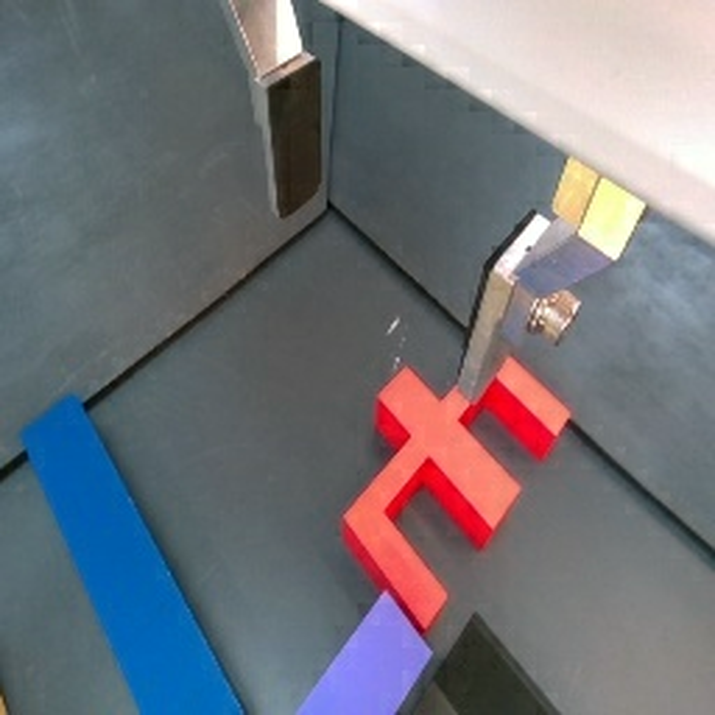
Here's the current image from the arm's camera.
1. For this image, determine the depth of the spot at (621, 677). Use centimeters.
25.4 centimeters.
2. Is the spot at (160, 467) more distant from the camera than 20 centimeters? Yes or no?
Yes.
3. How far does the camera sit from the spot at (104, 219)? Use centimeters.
33.0 centimeters.
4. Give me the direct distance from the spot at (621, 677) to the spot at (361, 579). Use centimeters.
15.8 centimeters.
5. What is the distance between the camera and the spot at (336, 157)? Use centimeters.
44.0 centimeters.
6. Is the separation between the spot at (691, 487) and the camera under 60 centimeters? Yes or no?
Yes.
